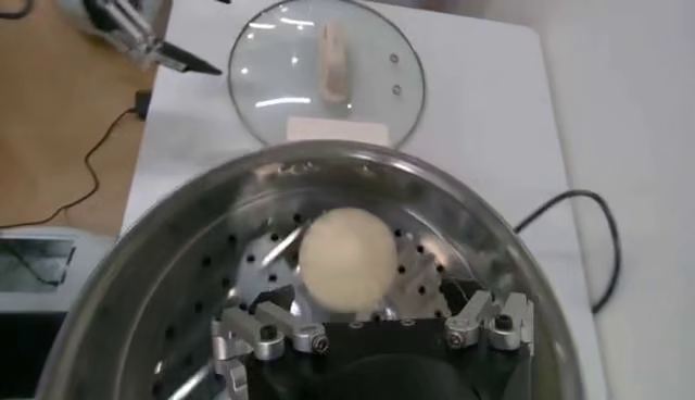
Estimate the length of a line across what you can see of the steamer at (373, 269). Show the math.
Physical span ~ 26.8 cm
Endpoints: (96, 270), (538, 269)
Span in pixels = sqrt((538 - 96)**2 + (270 - 269)**2) = 442 px
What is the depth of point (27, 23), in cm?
127.5
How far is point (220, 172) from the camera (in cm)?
22.5
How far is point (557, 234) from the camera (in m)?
0.50
